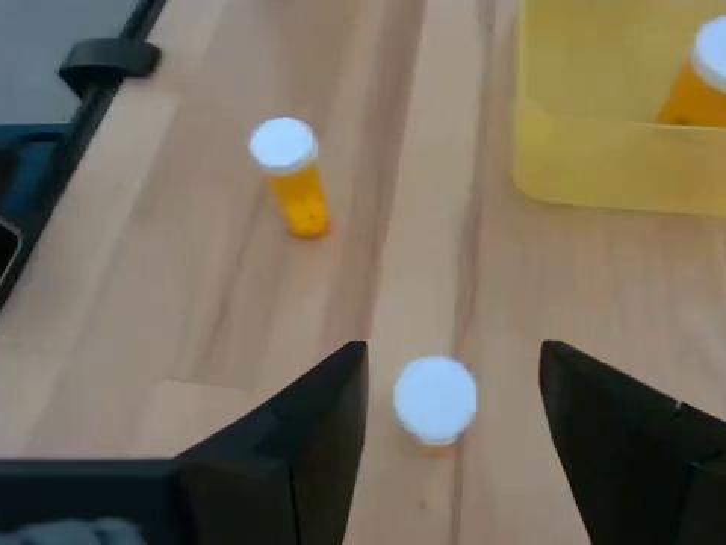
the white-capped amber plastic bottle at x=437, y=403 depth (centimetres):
15.0
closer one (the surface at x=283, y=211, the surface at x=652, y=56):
surface at x=283, y=211
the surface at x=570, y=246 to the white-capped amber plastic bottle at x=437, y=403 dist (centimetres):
12.9
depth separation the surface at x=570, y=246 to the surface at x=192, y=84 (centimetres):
8.0
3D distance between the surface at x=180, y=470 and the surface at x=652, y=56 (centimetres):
34.9
